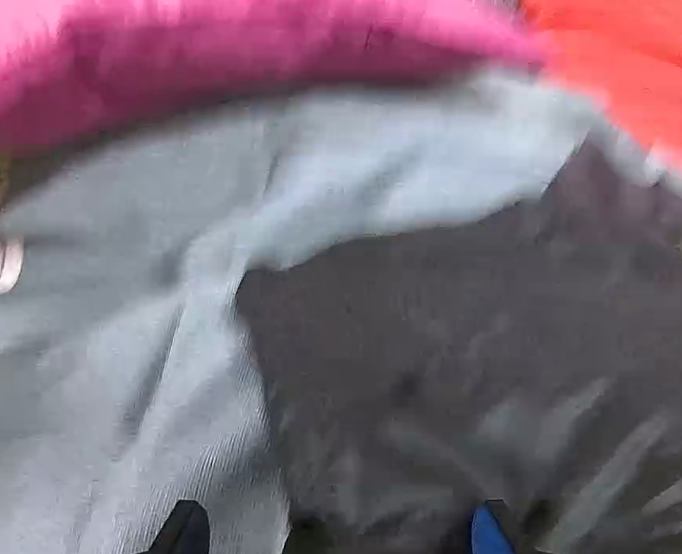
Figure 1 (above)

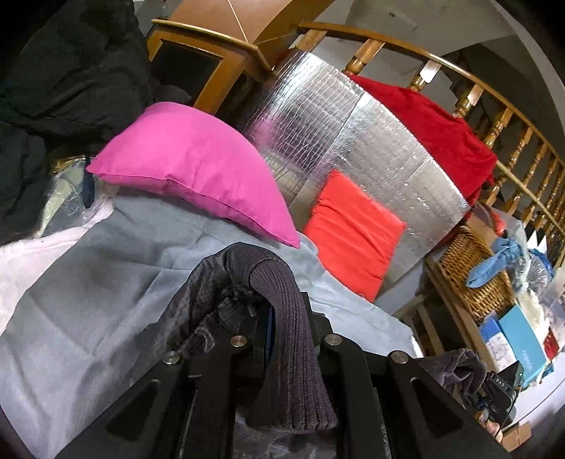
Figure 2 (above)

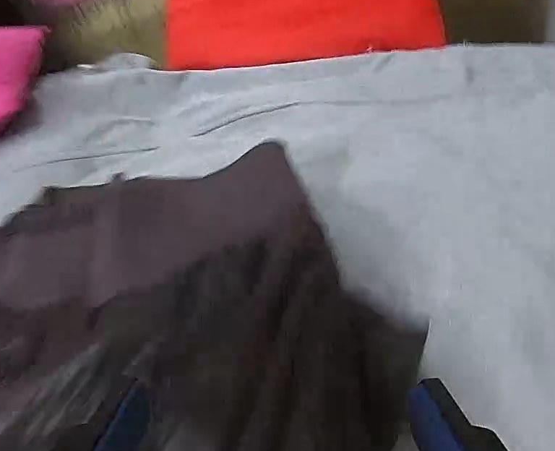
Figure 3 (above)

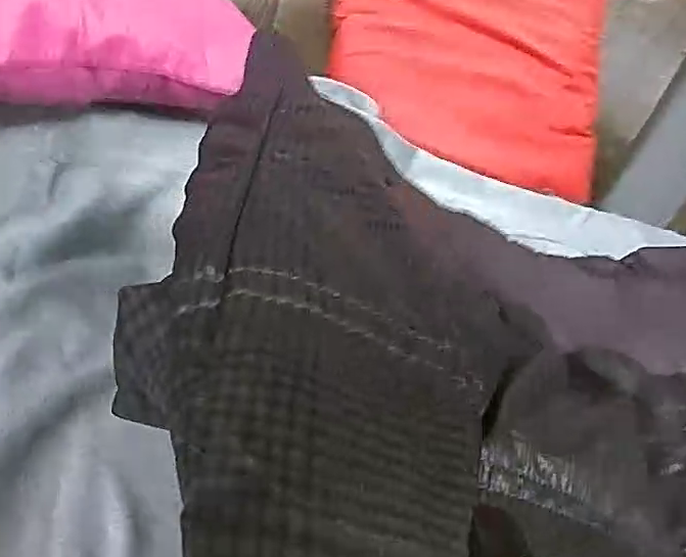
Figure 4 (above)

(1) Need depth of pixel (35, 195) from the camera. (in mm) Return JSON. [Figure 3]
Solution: {"value_mm": 415}
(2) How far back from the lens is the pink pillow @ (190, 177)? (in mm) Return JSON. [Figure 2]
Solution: {"value_mm": 251}
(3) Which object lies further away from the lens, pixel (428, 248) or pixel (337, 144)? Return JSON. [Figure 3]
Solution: {"value": "pixel (337, 144)"}
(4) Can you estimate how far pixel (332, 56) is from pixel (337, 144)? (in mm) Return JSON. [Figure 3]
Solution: {"value_mm": 157}
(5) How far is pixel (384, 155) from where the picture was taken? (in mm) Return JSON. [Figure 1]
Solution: {"value_mm": 280}
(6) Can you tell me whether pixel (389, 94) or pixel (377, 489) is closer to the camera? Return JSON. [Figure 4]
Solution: {"value": "pixel (377, 489)"}
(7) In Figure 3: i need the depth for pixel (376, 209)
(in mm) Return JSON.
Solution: {"value_mm": 319}
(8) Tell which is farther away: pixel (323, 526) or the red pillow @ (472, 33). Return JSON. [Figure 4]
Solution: {"value": "red pillow @ (472, 33)"}
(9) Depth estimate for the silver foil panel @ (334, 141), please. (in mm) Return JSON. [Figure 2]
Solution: {"value_mm": 662}
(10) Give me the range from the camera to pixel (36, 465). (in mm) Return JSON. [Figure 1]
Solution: {"value_mm": 148}
